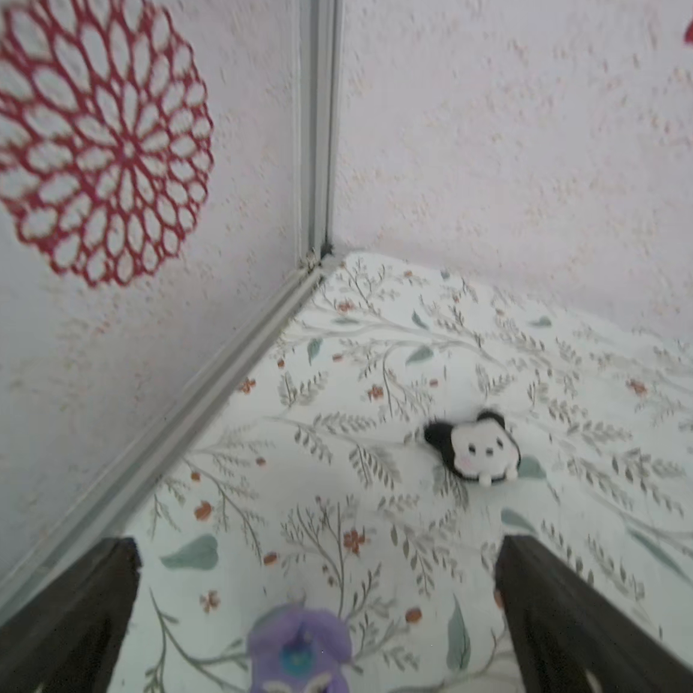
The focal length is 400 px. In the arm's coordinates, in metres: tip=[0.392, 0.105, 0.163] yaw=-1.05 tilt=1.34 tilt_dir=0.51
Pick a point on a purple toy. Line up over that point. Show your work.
Purple toy: pixel (299, 650)
Where the gripper would land: (315, 674)
Error right in the picture ≈ -0.007 m
Error up in the picture ≈ 0.006 m
Picture right, in the arm's axes = (cos(yaw), sin(yaw)) = (cos(-1.05), sin(-1.05)) = (0.498, -0.867)
Picture up, in the arm's axes = (-sin(yaw), cos(yaw)) = (0.867, 0.498)
Move = error right × picture right + error up × picture up = -0.007 × (0.498, -0.867) + 0.006 × (0.867, 0.498) = (0.002, 0.009) m
New position = tip + move = (0.392, 0.105) + (0.002, 0.009) = (0.394, 0.114) m
Distance to move = √(0.002² + 0.009²) = 0.009 m
Lined up already (within 0.02 m)? 0.009 < 0.02, so yes
